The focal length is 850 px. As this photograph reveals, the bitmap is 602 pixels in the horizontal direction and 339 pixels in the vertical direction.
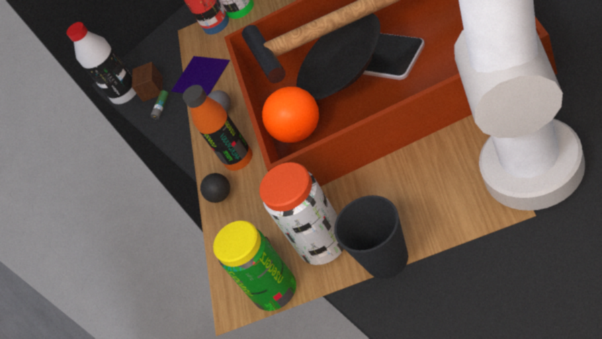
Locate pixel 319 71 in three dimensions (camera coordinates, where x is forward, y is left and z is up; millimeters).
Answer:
(1289, -28, 148)

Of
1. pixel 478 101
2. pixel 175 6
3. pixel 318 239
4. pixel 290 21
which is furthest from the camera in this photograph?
pixel 175 6

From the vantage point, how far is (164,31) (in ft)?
5.00

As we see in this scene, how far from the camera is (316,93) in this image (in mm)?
1249

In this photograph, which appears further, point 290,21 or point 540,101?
point 290,21

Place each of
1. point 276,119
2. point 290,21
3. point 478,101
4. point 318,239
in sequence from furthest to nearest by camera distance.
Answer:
point 290,21 > point 276,119 > point 318,239 > point 478,101

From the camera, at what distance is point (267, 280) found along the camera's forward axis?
1.03 metres

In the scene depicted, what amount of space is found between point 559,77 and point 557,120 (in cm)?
10.7

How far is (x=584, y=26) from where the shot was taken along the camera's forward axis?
1.17 m

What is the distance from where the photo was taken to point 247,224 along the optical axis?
1.01 meters

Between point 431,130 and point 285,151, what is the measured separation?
8.49 inches

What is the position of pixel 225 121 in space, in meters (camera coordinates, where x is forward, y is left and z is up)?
(1.189, 0.105, 0.067)

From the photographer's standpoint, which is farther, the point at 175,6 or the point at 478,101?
the point at 175,6

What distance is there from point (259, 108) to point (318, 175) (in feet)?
0.58

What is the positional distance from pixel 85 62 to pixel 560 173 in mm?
770

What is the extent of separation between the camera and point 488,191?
105.8cm

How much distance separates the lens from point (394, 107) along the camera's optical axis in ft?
3.63

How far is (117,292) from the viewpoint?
2.26 meters

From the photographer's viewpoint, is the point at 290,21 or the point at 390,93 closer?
the point at 390,93

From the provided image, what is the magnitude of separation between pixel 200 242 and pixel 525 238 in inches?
53.57

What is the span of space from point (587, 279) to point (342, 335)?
1037 mm

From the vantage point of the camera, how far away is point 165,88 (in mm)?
1428

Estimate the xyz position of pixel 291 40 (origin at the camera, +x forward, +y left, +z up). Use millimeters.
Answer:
(1212, 14, 183)
